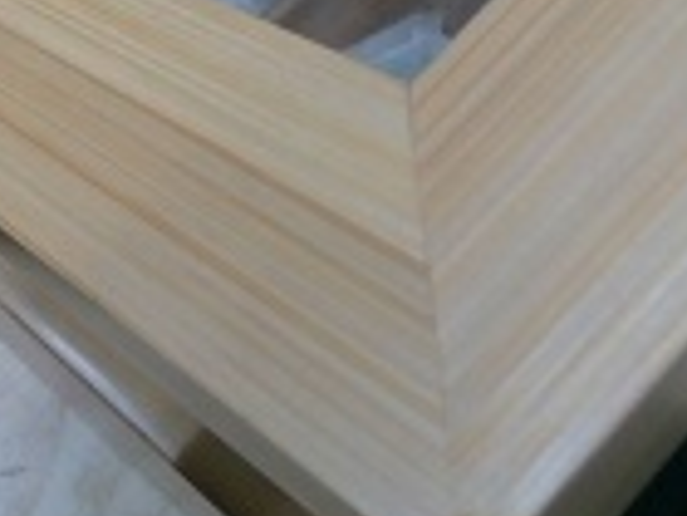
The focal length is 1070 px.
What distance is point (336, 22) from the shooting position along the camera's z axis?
15.9cm

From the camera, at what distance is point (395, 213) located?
0.084 m

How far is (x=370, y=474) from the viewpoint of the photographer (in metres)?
0.074

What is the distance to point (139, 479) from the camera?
0.196 metres

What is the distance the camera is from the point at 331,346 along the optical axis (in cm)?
7.9

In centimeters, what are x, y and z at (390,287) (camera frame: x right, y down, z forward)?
(0.3, 0.2, 8.1)

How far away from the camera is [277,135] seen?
0.090 m

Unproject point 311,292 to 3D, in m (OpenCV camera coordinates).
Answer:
(-0.003, 0.003, 0.082)

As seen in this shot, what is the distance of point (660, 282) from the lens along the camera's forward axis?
0.077 meters

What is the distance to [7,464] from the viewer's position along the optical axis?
0.198 m

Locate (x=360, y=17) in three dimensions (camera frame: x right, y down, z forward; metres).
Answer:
(0.002, -0.035, 0.161)

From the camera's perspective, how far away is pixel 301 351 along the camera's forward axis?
0.080 m
